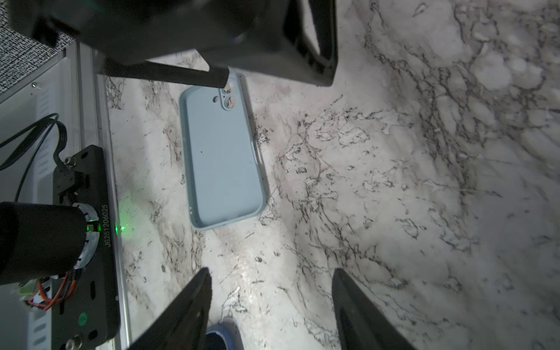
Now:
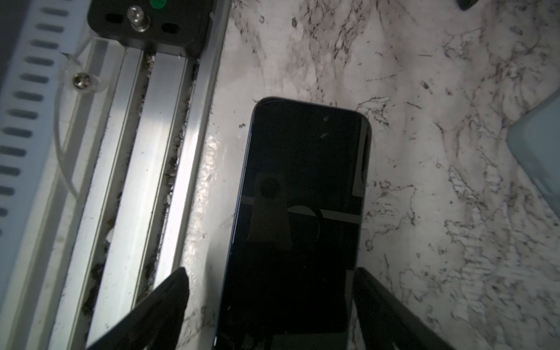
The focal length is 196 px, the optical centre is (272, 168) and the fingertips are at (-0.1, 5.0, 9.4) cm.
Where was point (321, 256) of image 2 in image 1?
out of view
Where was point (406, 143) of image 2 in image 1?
[265, 318]
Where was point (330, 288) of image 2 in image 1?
out of view
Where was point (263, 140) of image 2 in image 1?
out of view
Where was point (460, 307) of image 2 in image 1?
out of view
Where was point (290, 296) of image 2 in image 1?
out of view
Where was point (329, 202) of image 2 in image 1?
out of view
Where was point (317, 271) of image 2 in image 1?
out of view
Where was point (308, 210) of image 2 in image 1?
out of view
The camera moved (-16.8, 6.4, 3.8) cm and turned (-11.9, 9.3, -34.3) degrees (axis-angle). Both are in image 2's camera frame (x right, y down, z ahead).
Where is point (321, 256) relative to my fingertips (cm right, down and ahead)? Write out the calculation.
Same point in image 1: out of view, so can't triangulate
Estimated depth ≈ 10.5 cm
Right of the camera ≈ 2.6 cm
Down from the camera ≈ 4.4 cm
Offset = (right, down, depth) − fingertips = (2.6, 4.4, 10.5) − (-0.1, 5.0, 9.4) = (2.7, -0.6, 1.1) cm
Between the fingers? maybe
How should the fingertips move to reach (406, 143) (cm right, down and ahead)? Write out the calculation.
Same point in image 1: (265, 318)
Lens distortion: small
Without the rotation = (265, 318) rotated by (11.9, -9.3, 34.3) degrees = (170, 233)
Disparity in x = 170 − 406 = -236 px
Pixels from centre = 170 − 272 = -102 px
Depth = (focal length × move right − pixels from centre × move ahead) / disparity = (196 × (-16.8) − (-102) × 3.8) / (-236) = (-3292.8 − (-387.6)) / (-236) = -2905.2 / (-236) = 12.3 cm
Right of the camera = (x − centre x) × depth / focal length = (406 − 272) × 12.3 / 196 = 8.4 cm
Down from the camera = (y − centre y) × depth / focal length = (143 − 168) × 12.3 / 196 = -1.6 cm
Offset = (right, down, depth) − fingertips = (8.4, -1.6, 12.3) − (-0.1, 5.0, 9.4) = (8.5, -6.6, 2.9) cm
Between the fingers? no
